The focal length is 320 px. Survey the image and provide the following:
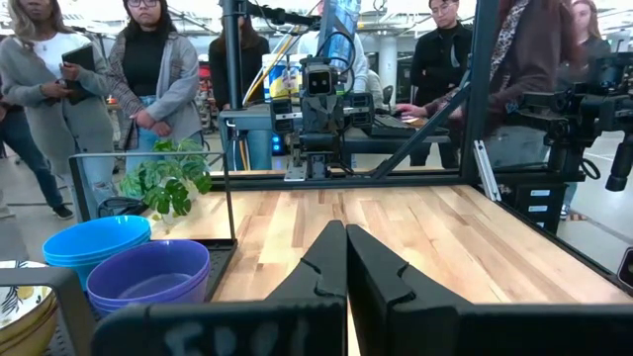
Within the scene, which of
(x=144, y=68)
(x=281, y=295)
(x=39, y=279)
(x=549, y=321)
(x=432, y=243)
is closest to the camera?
(x=549, y=321)

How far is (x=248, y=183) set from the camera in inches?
31.48

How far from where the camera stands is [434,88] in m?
1.85

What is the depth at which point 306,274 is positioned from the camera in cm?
6.9

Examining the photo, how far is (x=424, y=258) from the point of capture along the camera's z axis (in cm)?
49.4

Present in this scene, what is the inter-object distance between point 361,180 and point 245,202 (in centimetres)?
27.9

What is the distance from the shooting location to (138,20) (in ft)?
4.93

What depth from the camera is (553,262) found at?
473mm

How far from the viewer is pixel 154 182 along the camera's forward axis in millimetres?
615

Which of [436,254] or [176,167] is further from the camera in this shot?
[176,167]

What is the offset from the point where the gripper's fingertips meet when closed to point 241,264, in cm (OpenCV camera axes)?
(-13.1, 11.1, 38.8)

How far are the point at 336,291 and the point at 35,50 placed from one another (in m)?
2.28

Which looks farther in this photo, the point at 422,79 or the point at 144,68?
the point at 422,79

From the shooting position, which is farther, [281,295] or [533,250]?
[533,250]

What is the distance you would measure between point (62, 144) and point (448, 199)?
2086 millimetres

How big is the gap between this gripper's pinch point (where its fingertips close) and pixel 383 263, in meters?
0.04

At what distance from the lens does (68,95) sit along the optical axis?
170.8cm

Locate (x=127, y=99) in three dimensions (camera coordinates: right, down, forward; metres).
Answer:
(-0.946, -0.402, 1.562)

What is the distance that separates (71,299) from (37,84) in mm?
2120

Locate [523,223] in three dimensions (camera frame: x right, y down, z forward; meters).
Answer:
(0.373, 0.078, 0.580)

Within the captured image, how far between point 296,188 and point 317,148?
0.370 ft

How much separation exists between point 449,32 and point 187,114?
1.47 m

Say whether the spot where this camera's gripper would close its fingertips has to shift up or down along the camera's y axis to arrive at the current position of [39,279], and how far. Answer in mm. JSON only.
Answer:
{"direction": "down", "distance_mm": 33}

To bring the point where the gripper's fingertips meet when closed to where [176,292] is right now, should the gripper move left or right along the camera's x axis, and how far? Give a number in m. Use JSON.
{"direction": "left", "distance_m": 0.157}

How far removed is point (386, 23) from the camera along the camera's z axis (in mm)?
3560

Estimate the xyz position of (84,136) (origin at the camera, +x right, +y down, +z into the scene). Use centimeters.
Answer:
(-135.7, -25.5, 183.2)

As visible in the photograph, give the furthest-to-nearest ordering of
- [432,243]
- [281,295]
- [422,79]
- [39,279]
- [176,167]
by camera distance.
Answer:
[422,79] > [176,167] > [432,243] > [39,279] > [281,295]
